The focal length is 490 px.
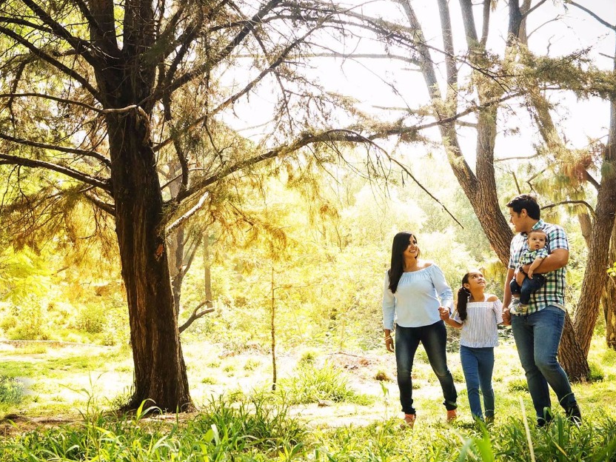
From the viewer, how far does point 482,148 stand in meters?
7.75

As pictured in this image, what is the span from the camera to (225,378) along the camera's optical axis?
983cm

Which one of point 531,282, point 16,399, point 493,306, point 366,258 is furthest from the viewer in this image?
point 366,258

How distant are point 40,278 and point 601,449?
10149 millimetres

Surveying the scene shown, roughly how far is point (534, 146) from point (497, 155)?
326 cm

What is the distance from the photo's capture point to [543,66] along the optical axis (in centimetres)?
424

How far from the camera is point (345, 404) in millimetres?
6655

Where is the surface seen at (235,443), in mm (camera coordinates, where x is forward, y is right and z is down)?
(2666, -398, 1159)

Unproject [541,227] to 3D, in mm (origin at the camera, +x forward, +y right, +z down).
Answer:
(3809, 1654, -24)

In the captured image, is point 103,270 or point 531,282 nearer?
point 531,282

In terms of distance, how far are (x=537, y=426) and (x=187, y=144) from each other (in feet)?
10.1

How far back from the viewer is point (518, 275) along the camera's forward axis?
377 centimetres

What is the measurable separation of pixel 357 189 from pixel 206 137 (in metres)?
1.80

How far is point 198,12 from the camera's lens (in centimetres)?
340

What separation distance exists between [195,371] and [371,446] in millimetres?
8692

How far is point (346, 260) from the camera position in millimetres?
11246

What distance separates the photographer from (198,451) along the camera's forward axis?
2.60m

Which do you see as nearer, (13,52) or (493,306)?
(493,306)

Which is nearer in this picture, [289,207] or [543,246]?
[543,246]

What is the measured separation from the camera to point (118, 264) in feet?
23.1

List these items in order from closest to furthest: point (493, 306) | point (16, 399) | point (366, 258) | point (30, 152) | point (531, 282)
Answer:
1. point (531, 282)
2. point (493, 306)
3. point (30, 152)
4. point (16, 399)
5. point (366, 258)

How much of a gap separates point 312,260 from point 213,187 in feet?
14.7

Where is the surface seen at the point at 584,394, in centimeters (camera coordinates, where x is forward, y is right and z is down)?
(667, 340, 204)
